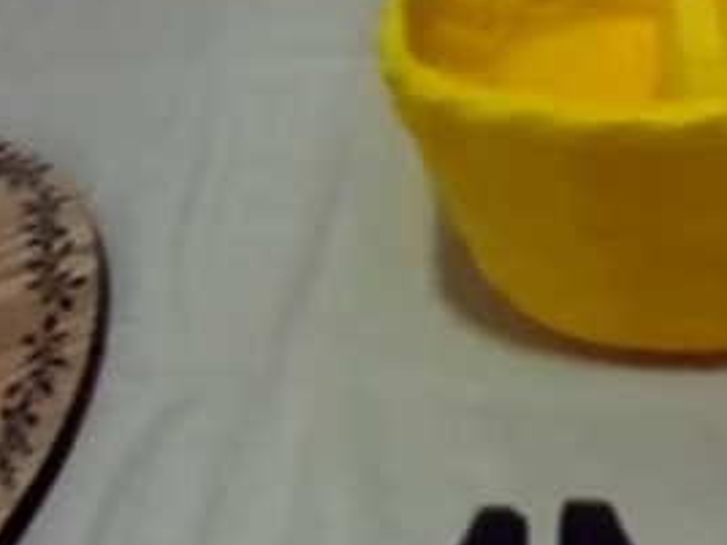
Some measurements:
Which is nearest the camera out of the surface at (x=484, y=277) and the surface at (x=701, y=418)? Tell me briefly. The surface at (x=701, y=418), I think.
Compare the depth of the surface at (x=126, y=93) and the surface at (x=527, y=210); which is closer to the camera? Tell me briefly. Going with the surface at (x=527, y=210).
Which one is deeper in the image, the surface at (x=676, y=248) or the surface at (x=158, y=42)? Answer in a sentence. The surface at (x=158, y=42) is deeper.
